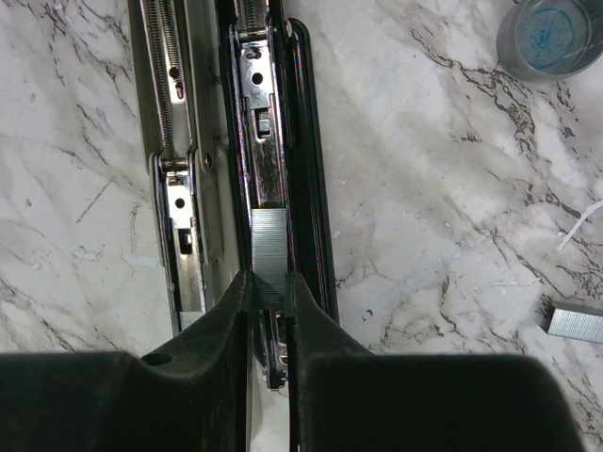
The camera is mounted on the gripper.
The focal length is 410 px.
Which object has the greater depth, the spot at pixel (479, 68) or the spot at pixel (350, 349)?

the spot at pixel (479, 68)

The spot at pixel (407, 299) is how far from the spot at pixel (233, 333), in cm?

12 centimetres

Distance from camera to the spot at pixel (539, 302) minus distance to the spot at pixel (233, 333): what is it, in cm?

9 centimetres

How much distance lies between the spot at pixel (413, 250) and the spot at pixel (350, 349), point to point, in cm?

11 centimetres

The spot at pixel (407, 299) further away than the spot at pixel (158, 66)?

yes

